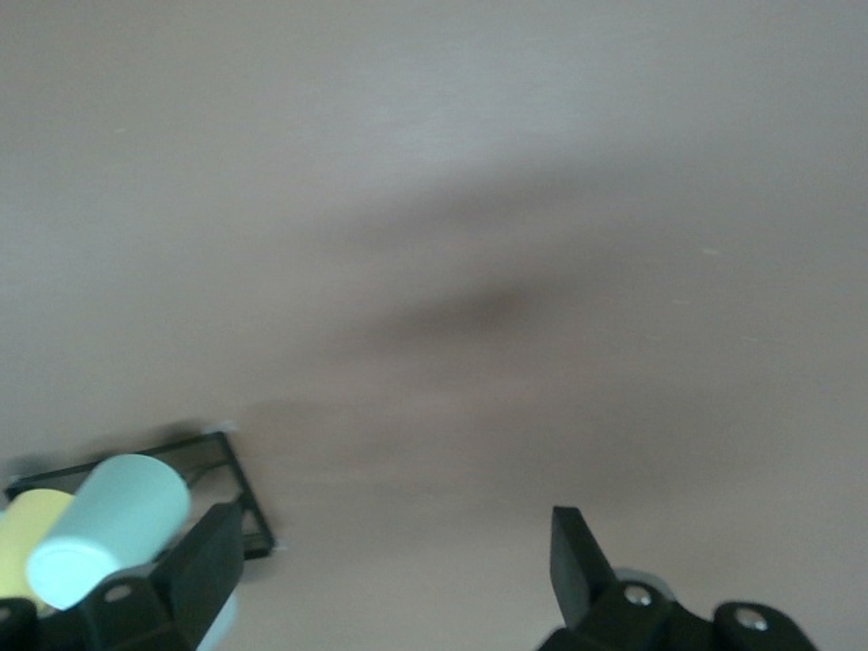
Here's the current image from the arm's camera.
Left or right of the claw is the mint cup at pixel (106,525)?
Options: right | left
left
Along the gripper's pointing direction, would the mint cup at pixel (106,525) lie beyond a 7 centimeters advance?
Options: Yes | No
Yes
